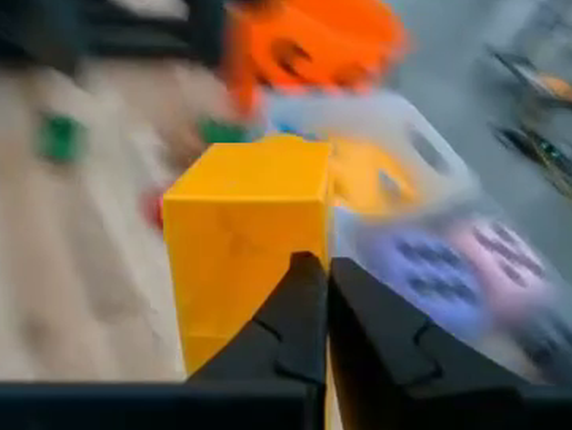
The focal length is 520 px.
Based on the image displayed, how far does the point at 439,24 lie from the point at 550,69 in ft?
2.678

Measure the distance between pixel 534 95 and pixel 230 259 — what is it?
3455 mm

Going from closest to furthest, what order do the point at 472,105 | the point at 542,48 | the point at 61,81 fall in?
the point at 61,81 < the point at 472,105 < the point at 542,48

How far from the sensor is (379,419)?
0.070 metres

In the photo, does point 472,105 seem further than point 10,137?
Yes

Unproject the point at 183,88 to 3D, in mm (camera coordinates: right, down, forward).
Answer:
(-112, -138, 553)

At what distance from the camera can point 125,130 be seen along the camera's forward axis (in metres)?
0.476

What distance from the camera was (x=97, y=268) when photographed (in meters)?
0.372

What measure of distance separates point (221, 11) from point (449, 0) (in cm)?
446.4

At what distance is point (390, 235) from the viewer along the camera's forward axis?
0.391 metres

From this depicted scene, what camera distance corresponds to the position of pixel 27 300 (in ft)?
1.108

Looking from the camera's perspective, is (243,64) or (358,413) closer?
(358,413)

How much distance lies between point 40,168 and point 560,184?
2879mm

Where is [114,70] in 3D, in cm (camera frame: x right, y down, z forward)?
(-17.8, -15.0, 52.6)

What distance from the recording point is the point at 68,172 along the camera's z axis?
0.419 metres

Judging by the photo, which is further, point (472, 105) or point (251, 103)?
point (472, 105)

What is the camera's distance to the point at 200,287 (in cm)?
10.6

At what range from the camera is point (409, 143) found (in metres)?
0.556

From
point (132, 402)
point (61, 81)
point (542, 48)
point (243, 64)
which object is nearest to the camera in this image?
point (132, 402)

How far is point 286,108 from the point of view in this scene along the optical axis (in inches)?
18.60

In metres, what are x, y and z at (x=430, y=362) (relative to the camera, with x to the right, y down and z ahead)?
(0.018, 0.018, 0.064)

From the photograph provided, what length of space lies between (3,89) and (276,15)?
255 millimetres

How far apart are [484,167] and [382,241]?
2.380m
